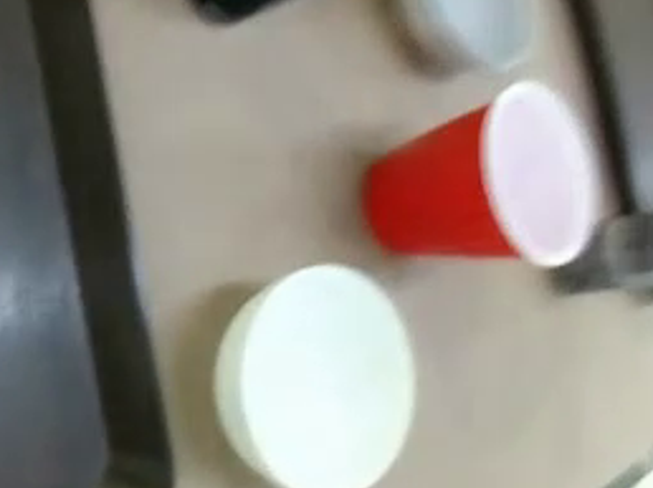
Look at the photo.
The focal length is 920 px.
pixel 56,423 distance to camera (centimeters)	40.6
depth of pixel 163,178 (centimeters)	48.5
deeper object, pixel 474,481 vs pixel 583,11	pixel 583,11
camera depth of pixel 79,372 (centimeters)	41.9
